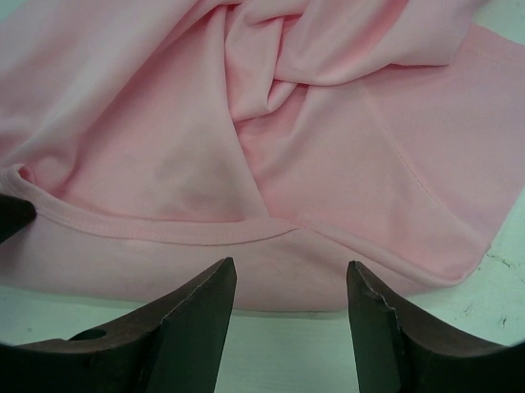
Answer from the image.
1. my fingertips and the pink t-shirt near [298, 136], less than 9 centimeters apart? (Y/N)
N
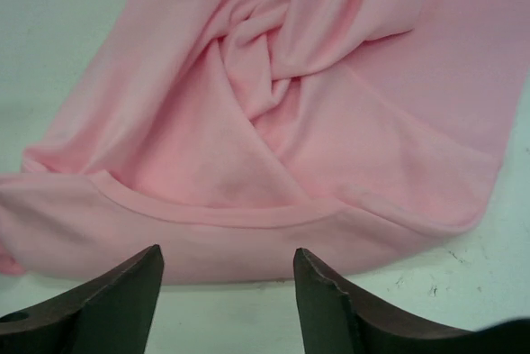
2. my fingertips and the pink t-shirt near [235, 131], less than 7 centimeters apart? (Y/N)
N
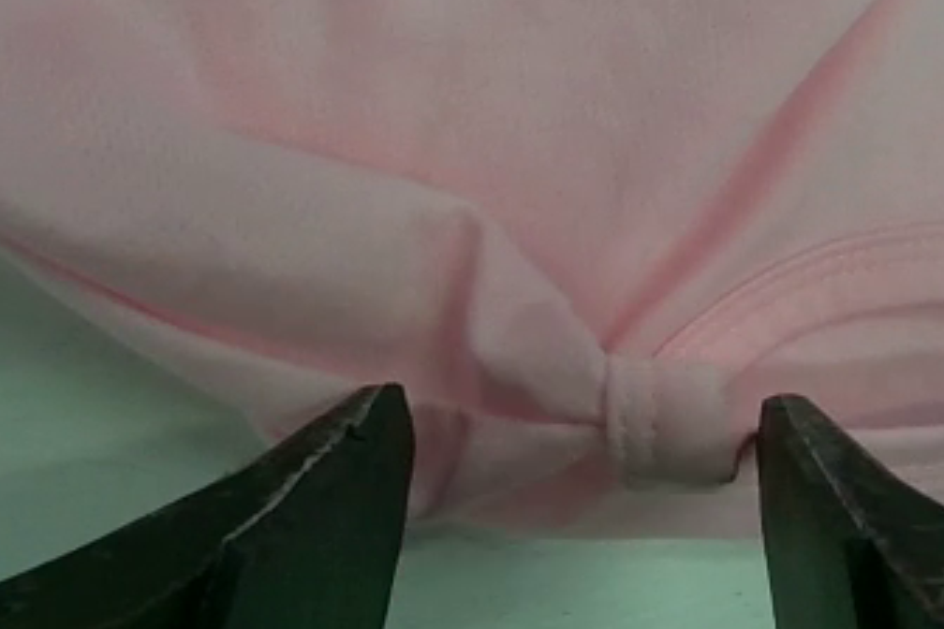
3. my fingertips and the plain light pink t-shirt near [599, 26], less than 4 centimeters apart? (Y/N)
N
